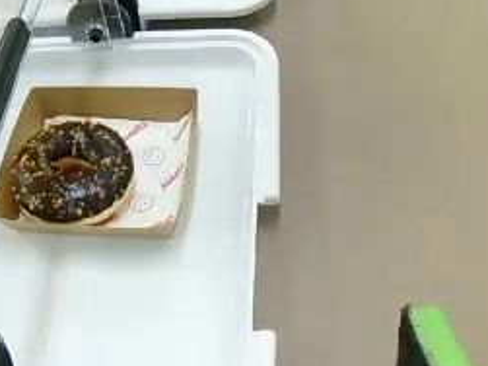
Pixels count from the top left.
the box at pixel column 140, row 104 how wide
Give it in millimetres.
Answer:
Around 147 millimetres
